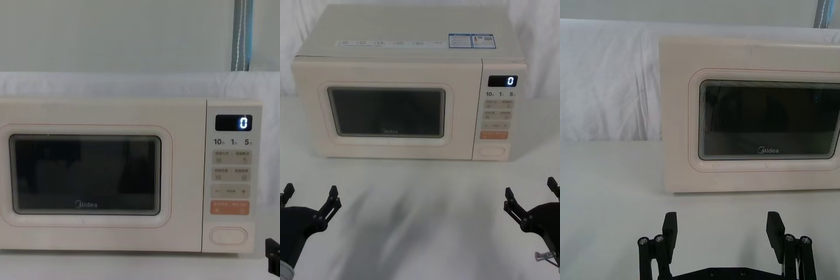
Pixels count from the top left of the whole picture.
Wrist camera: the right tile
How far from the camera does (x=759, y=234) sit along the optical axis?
31.8 centimetres

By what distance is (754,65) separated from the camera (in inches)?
12.10

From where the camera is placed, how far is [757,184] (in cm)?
38.1

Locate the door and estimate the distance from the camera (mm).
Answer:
(774,119), 346 mm

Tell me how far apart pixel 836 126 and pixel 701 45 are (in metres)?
0.243

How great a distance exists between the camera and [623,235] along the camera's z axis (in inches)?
12.64

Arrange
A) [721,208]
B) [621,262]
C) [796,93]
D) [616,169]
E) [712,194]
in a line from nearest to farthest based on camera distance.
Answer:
1. [621,262]
2. [796,93]
3. [721,208]
4. [712,194]
5. [616,169]

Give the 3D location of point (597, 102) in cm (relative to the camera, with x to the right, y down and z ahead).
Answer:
(-28.2, -10.2, 64.6)

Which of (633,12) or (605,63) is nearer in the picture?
(605,63)

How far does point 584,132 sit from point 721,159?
47.8cm

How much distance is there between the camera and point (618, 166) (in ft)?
1.620

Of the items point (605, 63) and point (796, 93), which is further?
point (605, 63)

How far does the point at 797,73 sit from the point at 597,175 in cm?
40.1

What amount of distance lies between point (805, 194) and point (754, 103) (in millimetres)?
194

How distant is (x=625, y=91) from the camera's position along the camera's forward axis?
63.8 centimetres

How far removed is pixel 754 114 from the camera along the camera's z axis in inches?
13.39

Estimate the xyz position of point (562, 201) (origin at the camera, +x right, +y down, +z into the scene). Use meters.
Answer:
(-0.227, 0.101, 0.388)

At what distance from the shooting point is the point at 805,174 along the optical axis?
0.380 metres
